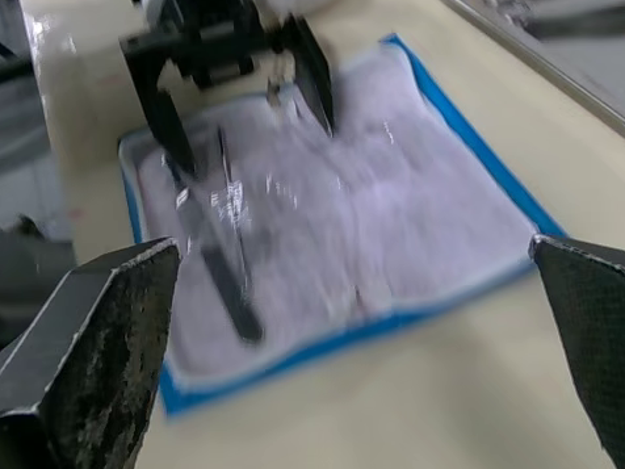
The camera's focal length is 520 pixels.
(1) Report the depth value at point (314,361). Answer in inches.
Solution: about 8.4 in
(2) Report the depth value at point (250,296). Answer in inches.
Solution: about 9.1 in
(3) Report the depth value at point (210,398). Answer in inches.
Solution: about 8.2 in
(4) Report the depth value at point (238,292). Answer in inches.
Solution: about 9.2 in
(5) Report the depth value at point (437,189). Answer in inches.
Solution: about 10.2 in
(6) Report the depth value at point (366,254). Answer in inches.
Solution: about 9.5 in
